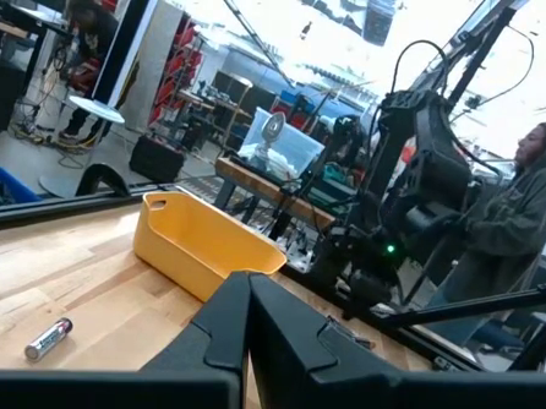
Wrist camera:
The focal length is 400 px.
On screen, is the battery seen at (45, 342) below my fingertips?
yes
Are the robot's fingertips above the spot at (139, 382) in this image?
yes
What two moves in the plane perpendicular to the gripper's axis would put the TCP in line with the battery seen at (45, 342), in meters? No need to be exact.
0.15 m to the left; 0.14 m down
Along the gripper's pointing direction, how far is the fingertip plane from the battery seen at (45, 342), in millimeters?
167 mm
